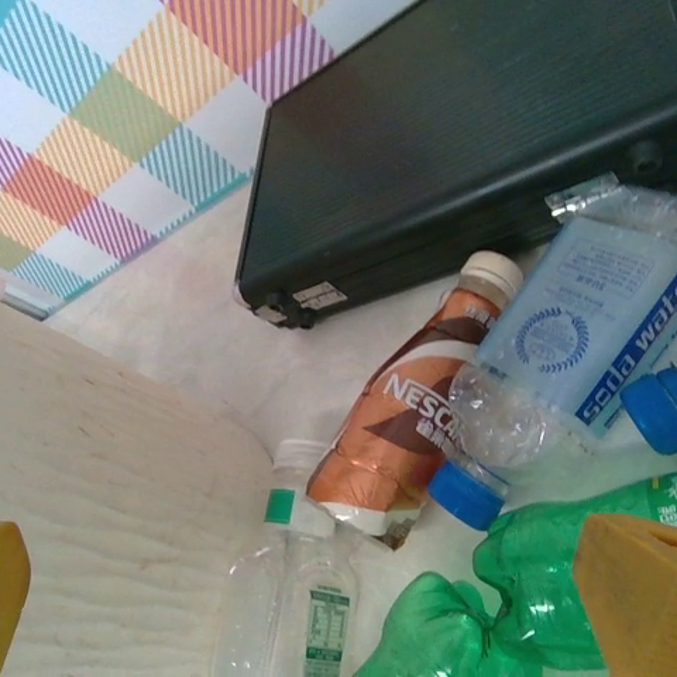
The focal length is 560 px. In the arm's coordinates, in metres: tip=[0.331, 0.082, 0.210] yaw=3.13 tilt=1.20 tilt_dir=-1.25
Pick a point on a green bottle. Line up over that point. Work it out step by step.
Green bottle: pixel (552, 593)
Where the gripper would land: (584, 633)
Error right in the picture ≈ -0.006 m
Error up in the picture ≈ 0.013 m
Picture right, in the arm's axes = (cos(yaw), sin(yaw)) = (cos(3.13), sin(3.13)) = (-1.000, 0.012)
Picture up, in the arm's axes = (-sin(yaw), cos(yaw)) = (-0.012, -1.000)
Move = error right × picture right + error up × picture up = -0.006 × (-1.000, 0.012) + 0.013 × (-0.012, -1.000) = (0.006, -0.013) m
New position = tip + move = (0.331, 0.082) + (0.006, -0.013) = (0.337, 0.069) m
Length of the move = √(0.006² + (-0.013)²) = 0.014 m
Already lined up (within 0.02 m)? 0.014 < 0.02, so yes
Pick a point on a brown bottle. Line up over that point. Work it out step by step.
Brown bottle: pixel (404, 423)
Where the gripper would land: (584, 633)
Error right in the picture ≈ -0.054 m
Error up in the picture ≈ 0.095 m
Picture right, in the arm's axes = (cos(yaw), sin(yaw)) = (cos(3.13), sin(3.13)) = (-1.000, 0.012)
Picture up, in the arm's axes = (-sin(yaw), cos(yaw)) = (-0.012, -1.000)
Move = error right × picture right + error up × picture up = -0.054 × (-1.000, 0.012) + 0.095 × (-0.012, -1.000) = (0.053, -0.096) m
New position = tip + move = (0.331, 0.082) + (0.053, -0.096) = (0.384, -0.014) m
Length of the move = √(0.053² + (-0.096)²) = 0.110 m
Already lined up (within 0.02 m)? 0.110 ≥ 0.02, so no
